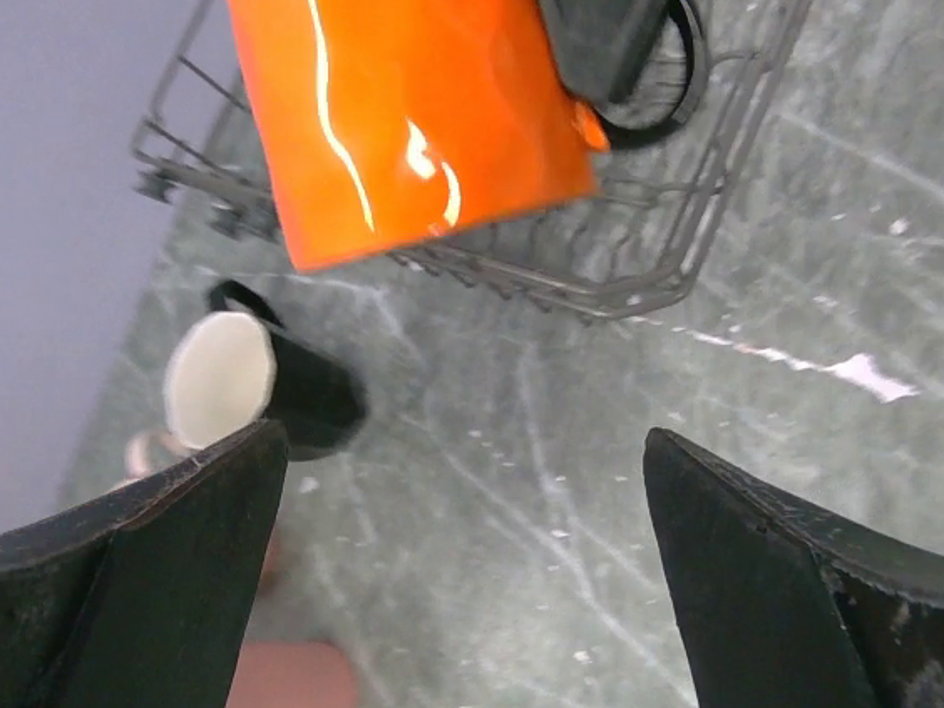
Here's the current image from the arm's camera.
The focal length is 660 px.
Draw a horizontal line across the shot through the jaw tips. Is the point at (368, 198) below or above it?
The point at (368, 198) appears above the jaw tips in the shot.

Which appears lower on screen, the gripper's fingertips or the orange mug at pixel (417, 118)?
The gripper's fingertips are lower in the camera image.

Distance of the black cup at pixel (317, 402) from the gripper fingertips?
I estimate 27.0 cm.

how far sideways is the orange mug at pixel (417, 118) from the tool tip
My estimate is 1.4 cm to the left.

